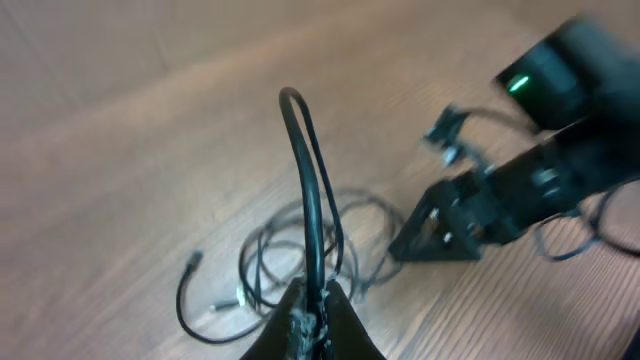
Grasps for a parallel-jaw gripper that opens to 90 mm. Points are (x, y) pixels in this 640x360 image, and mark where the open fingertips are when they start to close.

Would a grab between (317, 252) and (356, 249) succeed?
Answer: Yes

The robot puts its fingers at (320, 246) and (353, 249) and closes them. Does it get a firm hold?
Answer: Yes

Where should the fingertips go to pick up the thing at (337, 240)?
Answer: [[321, 249], [351, 255]]

